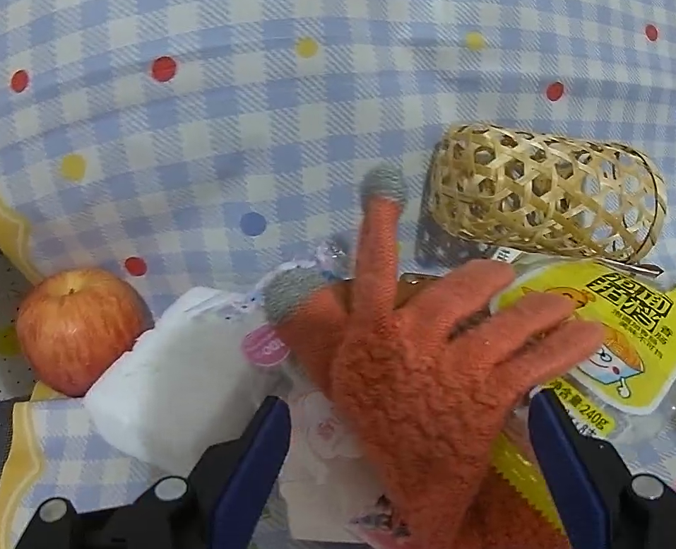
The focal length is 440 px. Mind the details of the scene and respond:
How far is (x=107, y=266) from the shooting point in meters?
0.25

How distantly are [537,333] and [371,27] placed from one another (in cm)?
17.8

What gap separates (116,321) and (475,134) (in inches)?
8.58

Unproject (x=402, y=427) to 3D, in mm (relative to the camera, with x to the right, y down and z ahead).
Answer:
(20, 48, 131)

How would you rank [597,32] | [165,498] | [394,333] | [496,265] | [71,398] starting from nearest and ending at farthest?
[165,498], [394,333], [496,265], [71,398], [597,32]

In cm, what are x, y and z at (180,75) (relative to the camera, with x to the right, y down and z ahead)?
(-8.0, -9.7, 18.8)

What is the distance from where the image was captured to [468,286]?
160 mm

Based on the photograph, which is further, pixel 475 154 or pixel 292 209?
pixel 292 209

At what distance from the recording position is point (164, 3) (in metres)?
0.17

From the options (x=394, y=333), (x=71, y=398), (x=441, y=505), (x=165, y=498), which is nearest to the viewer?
(x=165, y=498)

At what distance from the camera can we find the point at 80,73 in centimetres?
17.4

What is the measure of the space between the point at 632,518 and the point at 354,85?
0.727 feet

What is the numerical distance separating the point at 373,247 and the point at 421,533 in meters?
0.10

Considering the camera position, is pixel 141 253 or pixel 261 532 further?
pixel 141 253

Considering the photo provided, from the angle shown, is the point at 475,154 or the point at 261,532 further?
the point at 475,154

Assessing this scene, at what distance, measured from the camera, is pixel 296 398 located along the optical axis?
17.0 centimetres

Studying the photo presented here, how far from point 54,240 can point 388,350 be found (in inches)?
8.19

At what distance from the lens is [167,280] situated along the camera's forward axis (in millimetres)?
261

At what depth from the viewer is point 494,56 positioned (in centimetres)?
24.0

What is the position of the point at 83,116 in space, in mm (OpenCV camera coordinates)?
(-133, -80, 185)

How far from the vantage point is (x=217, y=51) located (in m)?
0.19

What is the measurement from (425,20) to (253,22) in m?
0.10

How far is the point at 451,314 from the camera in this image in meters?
0.15
